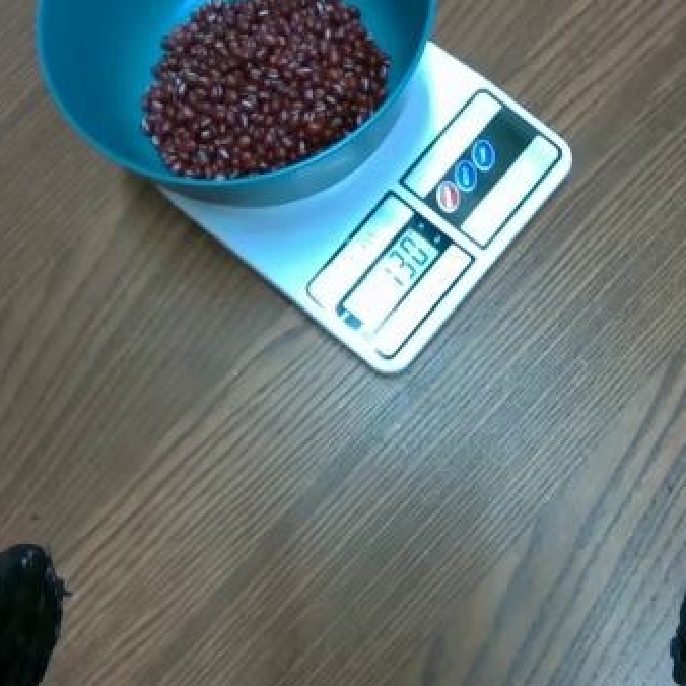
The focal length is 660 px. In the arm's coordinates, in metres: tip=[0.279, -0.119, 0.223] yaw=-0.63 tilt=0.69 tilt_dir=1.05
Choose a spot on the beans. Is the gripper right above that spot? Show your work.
Beans: at (266, 76)
Spot straight below the gripper: (419, 528)
Error right in the picture: about -0.068 m
Error up in the picture: about 0.208 m
Picture right, in the arm's axes = (cos(yaw), sin(yaw)) = (cos(-0.63), sin(-0.63)) = (0.808, -0.589)
Picture up, in the arm's axes = (-sin(yaw), cos(yaw)) = (0.589, 0.808)
Move = error right * picture right + error up * picture up = -0.068 * (0.808, -0.589) + 0.208 * (0.589, 0.808) = (0.068, 0.208) m
New position = tip + move = (0.279, -0.119) + (0.068, 0.208) = (0.347, 0.089) m
Distance to move = sqrt(0.068^2 + 0.208^2) = 0.219 m
Lined up (within 0.02 m)? 0.219 >= 0.02, so no
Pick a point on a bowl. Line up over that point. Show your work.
Bowl: at (84, 76)
Spot straight below the gripper: (419, 528)
Error right in the picture: about -0.144 m
Error up in the picture: about 0.194 m
Picture right, in the arm's axes = (cos(yaw), sin(yaw)) = (cos(-0.63), sin(-0.63)) = (0.808, -0.589)
Picture up, in the arm's axes = (-sin(yaw), cos(yaw)) = (0.589, 0.808)
Move = error right * picture right + error up * picture up = -0.144 * (0.808, -0.589) + 0.194 * (0.589, 0.808) = (-0.002, 0.242) m
New position = tip + move = (0.279, -0.119) + (-0.002, 0.242) = (0.277, 0.123) m
Distance to move = sqrt((-0.002)^2 + 0.242^2) = 0.242 m
Lined up before moving (within 0.02 m)? 0.242 >= 0.02, so no
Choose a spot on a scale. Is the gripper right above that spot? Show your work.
Scale: at (429, 236)
Spot straight below the gripper: (419, 528)
Error right in the picture: about 0.006 m
Error up in the picture: about 0.142 m
Picture right, in the arm's axes = (cos(yaw), sin(yaw)) = (cos(-0.63), sin(-0.63)) = (0.808, -0.589)
Picture up, in the arm's axes = (-sin(yaw), cos(yaw)) = (0.589, 0.808)
Move = error right * picture right + error up * picture up = 0.006 * (0.808, -0.589) + 0.142 * (0.589, 0.808) = (0.088, 0.111) m
New position = tip + move = (0.279, -0.119) + (0.088, 0.111) = (0.367, -0.008) m
Distance to move = sqrt(0.088^2 + 0.111^2) = 0.142 m
Lined up (within 0.02 m)? 0.142 >= 0.02, so no
